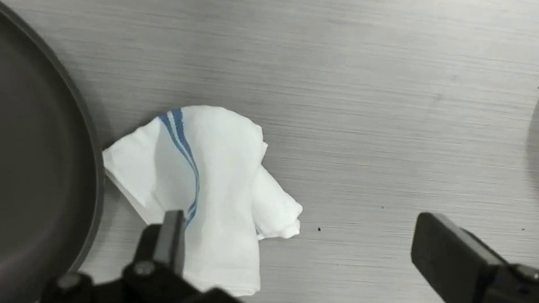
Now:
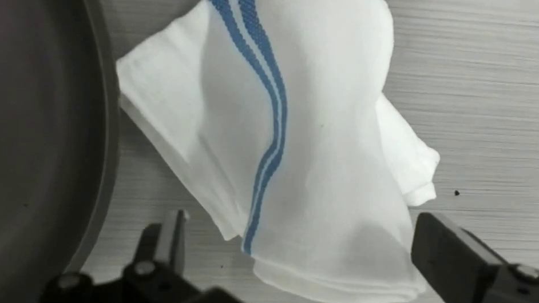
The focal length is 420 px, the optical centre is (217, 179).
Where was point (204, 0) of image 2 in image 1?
[157, 118]
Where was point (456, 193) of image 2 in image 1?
[318, 229]
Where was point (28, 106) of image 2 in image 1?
[48, 169]
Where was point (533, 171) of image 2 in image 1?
[367, 217]
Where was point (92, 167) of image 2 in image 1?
[86, 211]
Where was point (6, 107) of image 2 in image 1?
[33, 170]
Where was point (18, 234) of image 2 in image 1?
[36, 247]
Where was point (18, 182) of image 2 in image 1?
[38, 215]
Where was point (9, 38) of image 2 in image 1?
[39, 131]
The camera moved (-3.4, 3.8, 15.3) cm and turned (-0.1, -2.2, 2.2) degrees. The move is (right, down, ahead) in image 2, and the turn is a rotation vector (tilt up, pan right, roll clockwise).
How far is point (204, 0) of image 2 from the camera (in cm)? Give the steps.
Same point in image 1: (157, 118)
Lens distortion: small
With the camera's turn undone = (157, 118) rotated by (0.1, 2.2, -2.2) degrees = (171, 120)
Parallax in y = 120 - 0 = 120 px
Pixels from centre = 120 - 179 = -59 px
Depth = (focal length × move down - pixels from centre × move ahead) / parallax = (420 × 3.8 - (-59) × 15.3) / 120 = (1596 - (-902.7)) / 120 = 2498.7 / 120 = 20.8 cm
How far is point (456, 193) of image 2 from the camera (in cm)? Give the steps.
Same point in image 1: (318, 229)
Lens distortion: small
With the camera's turn undone = (318, 229) rotated by (0.1, 2.2, -2.2) degrees = (337, 224)
Parallax in x = 337 - 456 = -119 px
Pixels from centre = 337 - 217 = 120 px
Depth = (focal length × move right - pixels from centre × move ahead) / parallax = (420 × (-3.4) - 120 × 15.3) / (-119) = (-1428 - 1836) / (-119) = -3264 / (-119) = 27.4 cm
